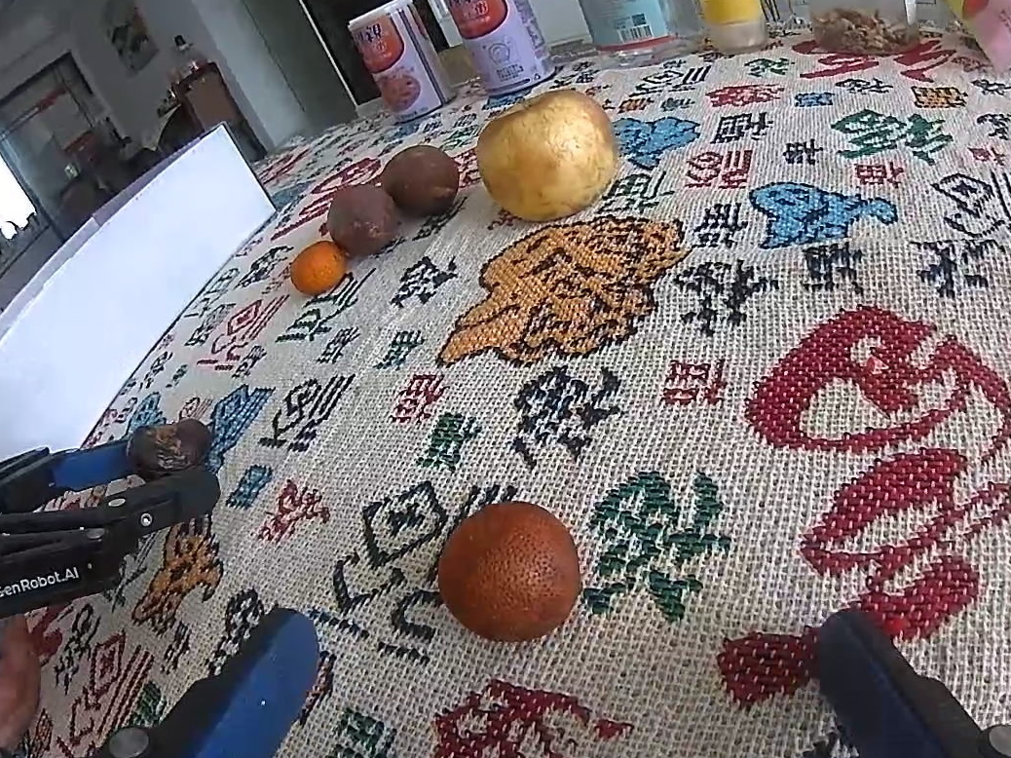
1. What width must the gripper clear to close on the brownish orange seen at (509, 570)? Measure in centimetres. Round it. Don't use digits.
three centimetres
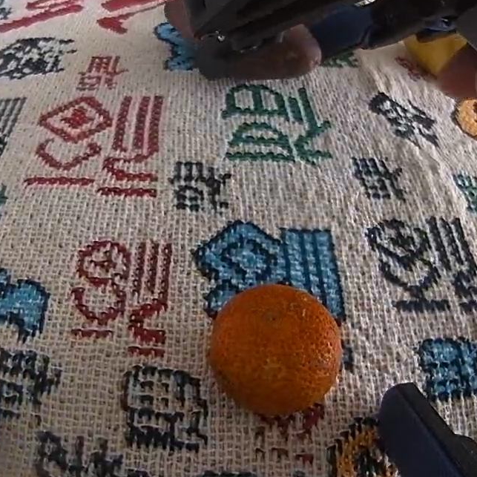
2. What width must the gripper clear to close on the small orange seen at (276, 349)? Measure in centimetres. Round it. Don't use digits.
three centimetres
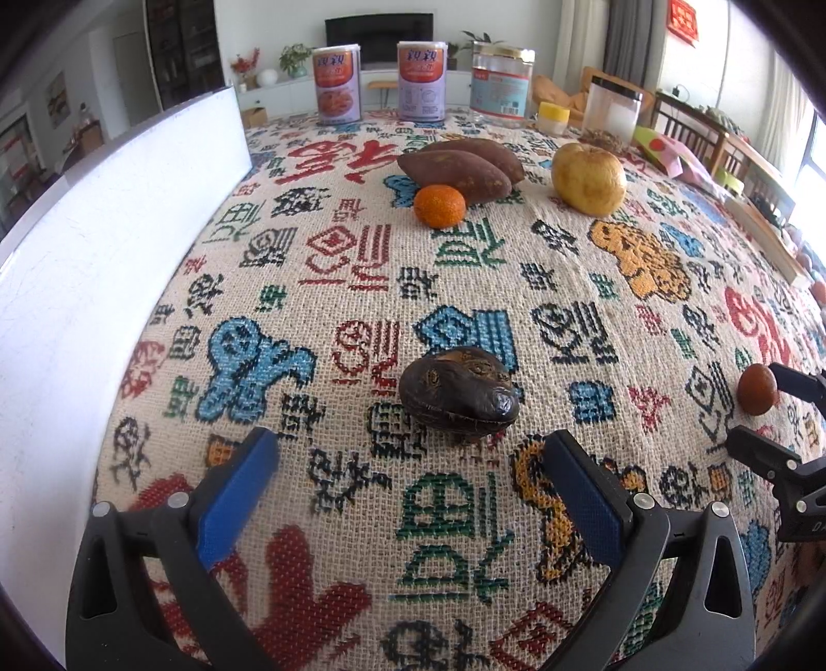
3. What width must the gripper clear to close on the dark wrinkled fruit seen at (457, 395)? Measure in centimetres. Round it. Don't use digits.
four centimetres
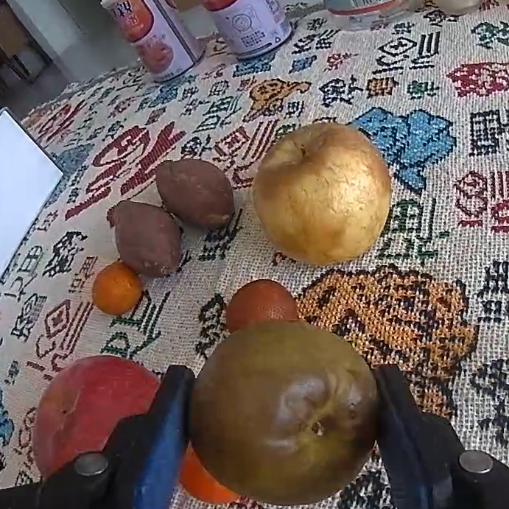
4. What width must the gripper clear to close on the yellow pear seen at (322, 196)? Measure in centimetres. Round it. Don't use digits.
six centimetres
